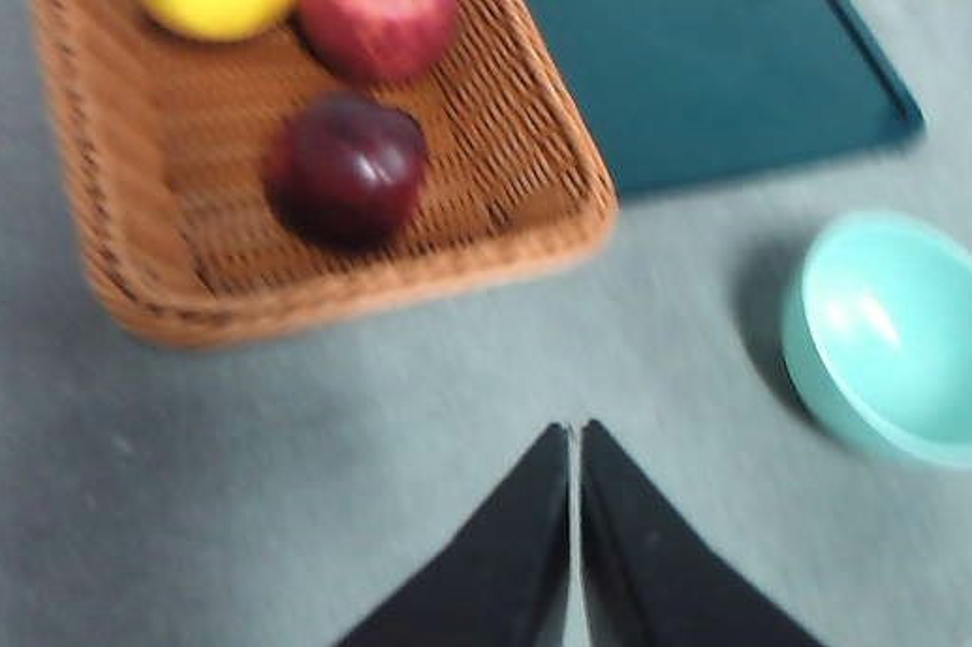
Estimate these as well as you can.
(1) How about the plum at (348, 166), does it exceed 30 millimetres across?
Solution: yes
(2) Could you estimate how far the plum at (348, 166) is from the camera? (Unit: mm) A rough figure will do.
Solution: 321 millimetres
(3) Tell me: the brown wicker basket at (130, 128) or the flat dark tray at (713, 68), which is nearer the camera?
Solution: the brown wicker basket
(4) The grey table at (337, 486) vs the mint-green bowl at (910, 339), which is nearer the lens?
Solution: the grey table
